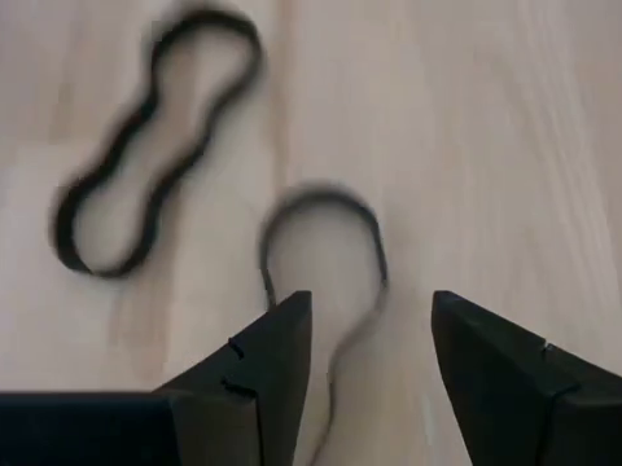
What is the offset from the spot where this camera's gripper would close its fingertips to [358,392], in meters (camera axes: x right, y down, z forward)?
(0.003, 0.043, 0.054)

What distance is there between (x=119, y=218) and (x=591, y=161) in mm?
218

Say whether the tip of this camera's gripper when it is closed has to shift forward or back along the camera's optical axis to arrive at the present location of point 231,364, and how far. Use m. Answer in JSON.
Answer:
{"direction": "back", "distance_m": 0.041}

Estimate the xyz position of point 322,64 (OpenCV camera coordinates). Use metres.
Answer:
(0.006, -0.087, 0.215)

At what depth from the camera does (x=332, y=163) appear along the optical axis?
196 mm

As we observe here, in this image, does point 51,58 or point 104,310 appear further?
point 51,58

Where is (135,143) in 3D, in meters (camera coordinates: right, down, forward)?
(-0.088, -0.045, 0.214)

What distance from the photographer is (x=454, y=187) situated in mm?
184

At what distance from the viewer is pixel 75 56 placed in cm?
23.9

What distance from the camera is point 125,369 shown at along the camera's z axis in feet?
0.583

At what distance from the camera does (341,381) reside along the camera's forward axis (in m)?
0.164

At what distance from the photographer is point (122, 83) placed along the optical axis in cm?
22.8

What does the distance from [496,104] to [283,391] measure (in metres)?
0.177

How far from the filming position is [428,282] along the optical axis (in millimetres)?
172

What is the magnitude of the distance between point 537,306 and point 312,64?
15.6 cm

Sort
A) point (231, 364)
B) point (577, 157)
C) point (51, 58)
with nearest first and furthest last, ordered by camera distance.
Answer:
point (231, 364), point (577, 157), point (51, 58)

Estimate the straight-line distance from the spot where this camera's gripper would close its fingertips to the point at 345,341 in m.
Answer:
0.065

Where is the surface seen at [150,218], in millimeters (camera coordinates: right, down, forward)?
(-73, -7, 195)

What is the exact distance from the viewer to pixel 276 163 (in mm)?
200

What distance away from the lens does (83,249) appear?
198 millimetres

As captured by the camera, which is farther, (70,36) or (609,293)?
(70,36)

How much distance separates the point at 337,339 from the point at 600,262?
0.113 meters

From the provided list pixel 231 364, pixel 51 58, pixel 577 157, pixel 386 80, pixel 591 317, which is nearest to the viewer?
pixel 231 364

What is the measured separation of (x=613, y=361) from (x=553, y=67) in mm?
137

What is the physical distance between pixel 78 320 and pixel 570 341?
8.10 inches

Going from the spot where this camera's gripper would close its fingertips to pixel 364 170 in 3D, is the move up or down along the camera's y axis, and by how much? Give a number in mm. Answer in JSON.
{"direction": "up", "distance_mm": 48}

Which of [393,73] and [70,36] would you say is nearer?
[393,73]
